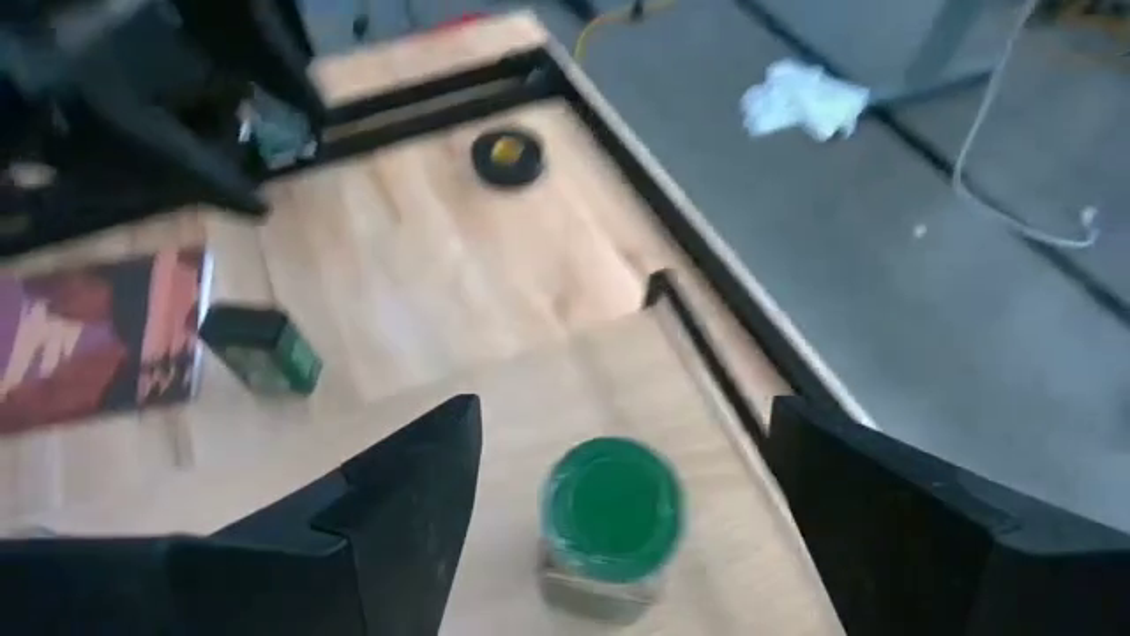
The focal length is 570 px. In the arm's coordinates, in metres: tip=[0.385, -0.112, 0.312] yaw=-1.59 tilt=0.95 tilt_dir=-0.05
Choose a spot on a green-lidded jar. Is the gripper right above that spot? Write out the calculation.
Green-lidded jar: pixel (608, 504)
Spot straight below the gripper: (601, 522)
Gap right in the picture ≈ 0.002 m
Gap up in the picture ≈ 0.005 m
Picture right, in the arm's axes = (cos(yaw), sin(yaw)) = (cos(-1.59), sin(-1.59)) = (-0.019, -1.000)
Picture up, in the arm's axes = (-sin(yaw), cos(yaw)) = (1.000, -0.019)
Move = gap right · picture right + gap up · picture up = 0.002 · (-0.019, -1.000) + 0.005 · (1.000, -0.019) = (0.005, -0.002) m
Goal = tip + move = (0.385, -0.112) + (0.005, -0.002) = (0.390, -0.114) m
Length of the move = √(0.005² + (-0.002)²) = 0.005 m
Lined up (within 0.02 m)? 0.005 < 0.02, so yes
